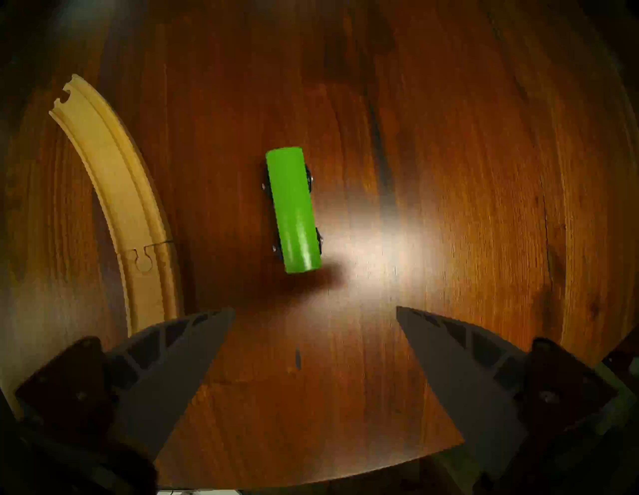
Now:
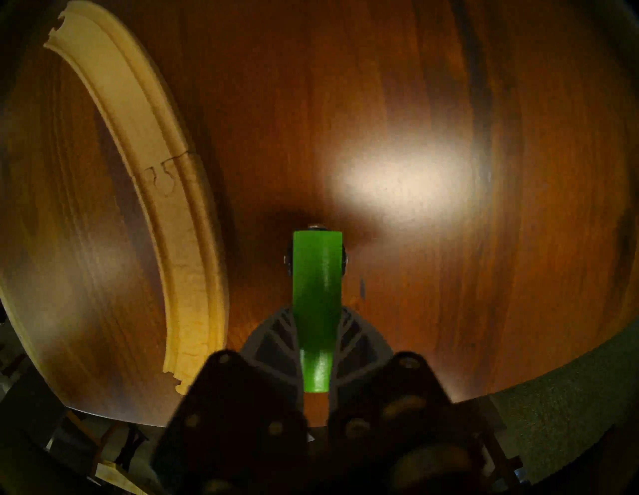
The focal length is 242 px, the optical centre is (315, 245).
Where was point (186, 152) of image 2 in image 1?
[165, 242]
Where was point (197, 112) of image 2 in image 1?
[177, 211]
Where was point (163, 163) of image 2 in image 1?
[145, 247]
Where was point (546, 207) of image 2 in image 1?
[450, 292]
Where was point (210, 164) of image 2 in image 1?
[182, 251]
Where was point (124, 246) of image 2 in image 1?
[100, 308]
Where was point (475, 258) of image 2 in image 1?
[391, 334]
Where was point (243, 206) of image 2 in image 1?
[204, 286]
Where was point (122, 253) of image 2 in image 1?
[97, 313]
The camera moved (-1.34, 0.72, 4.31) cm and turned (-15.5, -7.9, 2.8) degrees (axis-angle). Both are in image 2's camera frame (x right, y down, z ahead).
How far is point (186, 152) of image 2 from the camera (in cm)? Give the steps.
Match in image 1: (165, 242)
Lens distortion: too large to triangulate
Depth by eye: about 11.7 cm
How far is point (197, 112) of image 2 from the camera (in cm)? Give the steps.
Match in image 1: (177, 211)
Lens distortion: too large to triangulate
Depth by eye: about 12.1 cm
